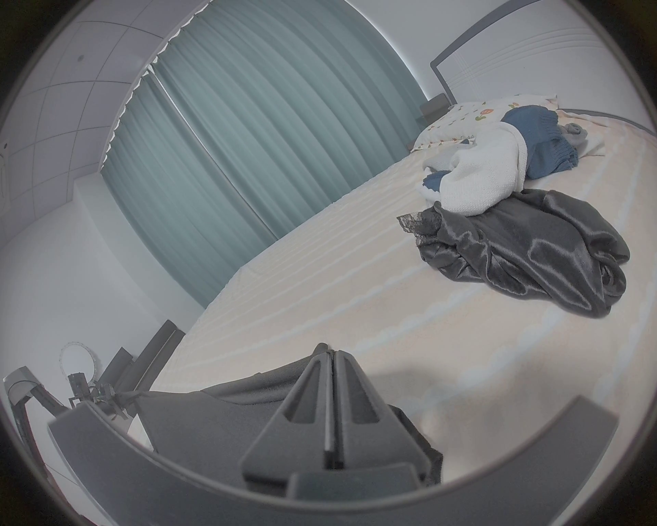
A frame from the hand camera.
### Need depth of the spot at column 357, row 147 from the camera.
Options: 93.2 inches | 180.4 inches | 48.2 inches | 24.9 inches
48.2 inches

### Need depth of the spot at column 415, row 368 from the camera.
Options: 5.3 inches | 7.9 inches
5.3 inches

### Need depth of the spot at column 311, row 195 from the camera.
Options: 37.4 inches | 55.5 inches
55.5 inches

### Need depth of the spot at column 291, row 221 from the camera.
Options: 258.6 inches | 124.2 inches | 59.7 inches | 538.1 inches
59.7 inches

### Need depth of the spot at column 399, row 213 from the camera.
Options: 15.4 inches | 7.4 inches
15.4 inches

